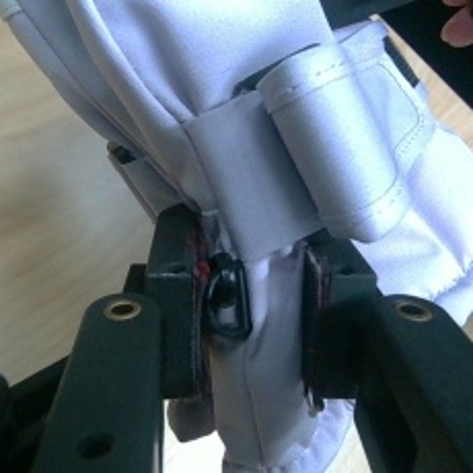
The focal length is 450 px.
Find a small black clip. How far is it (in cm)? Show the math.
Position in the image: (225, 295)
Edges: (218, 254), (230, 337)
Size in pixels = √((230 − 218)² + (337 − 254)²) = 84 px
Actual size ≈ 1.6 cm
Distance from the camera = focal length × actual size ÷ size in pixels = 450 × 1.6 ÷ 84 = 8.6 cm
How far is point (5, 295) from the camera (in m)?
0.21
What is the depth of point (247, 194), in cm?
8.2
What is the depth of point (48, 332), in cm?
21.0
